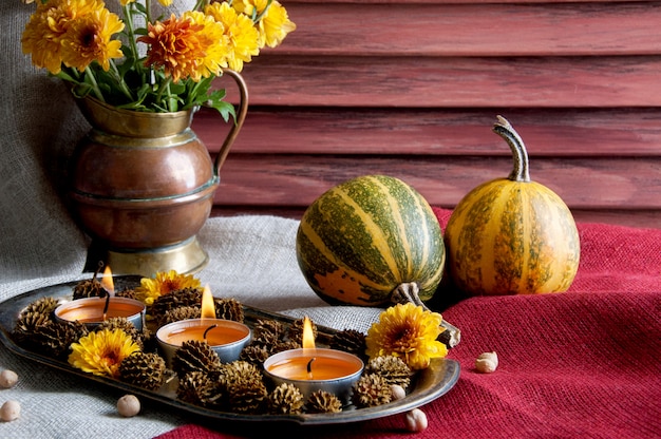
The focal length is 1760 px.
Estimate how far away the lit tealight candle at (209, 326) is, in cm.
73.9
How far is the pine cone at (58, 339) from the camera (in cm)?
73.0
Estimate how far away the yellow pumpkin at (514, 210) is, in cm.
84.2
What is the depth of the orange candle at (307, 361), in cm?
70.4
